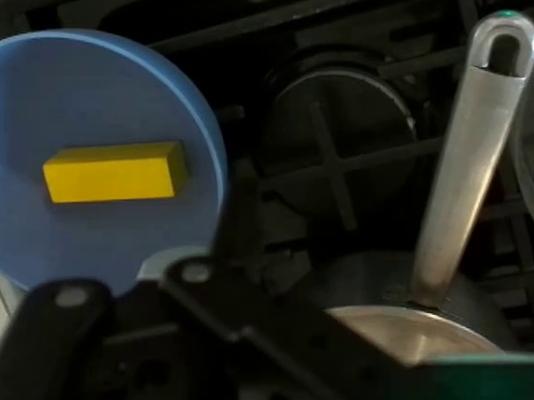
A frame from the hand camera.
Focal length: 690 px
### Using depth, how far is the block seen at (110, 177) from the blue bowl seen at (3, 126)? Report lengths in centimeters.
7.4

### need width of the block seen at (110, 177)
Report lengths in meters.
0.034

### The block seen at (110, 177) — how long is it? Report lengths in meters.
0.088

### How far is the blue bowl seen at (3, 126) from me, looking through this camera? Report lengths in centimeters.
42.9

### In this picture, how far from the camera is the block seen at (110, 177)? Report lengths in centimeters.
42.4

